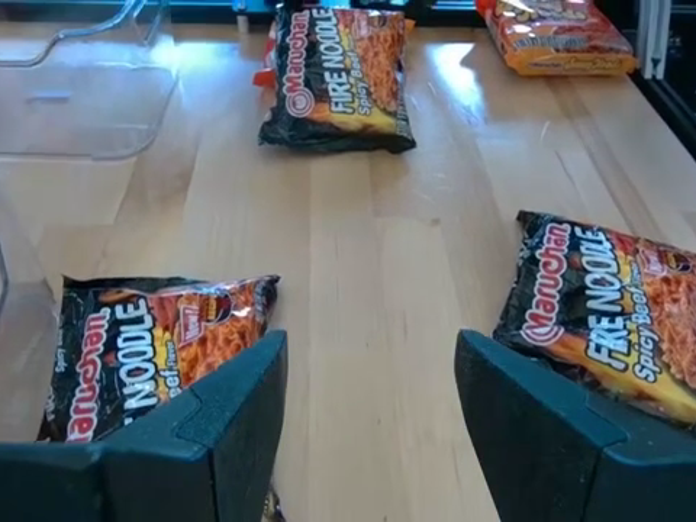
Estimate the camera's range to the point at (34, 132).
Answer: 0.388 m.
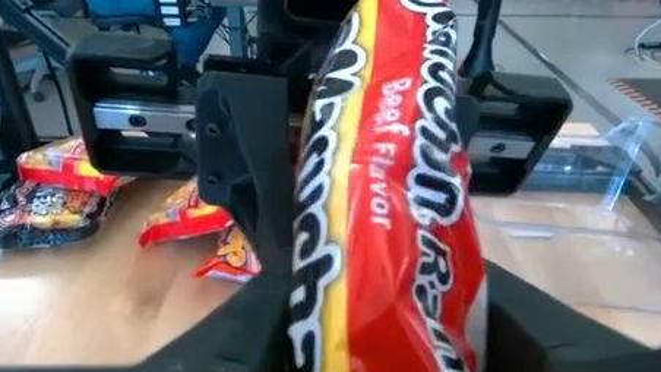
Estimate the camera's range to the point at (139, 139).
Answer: 0.192 m.
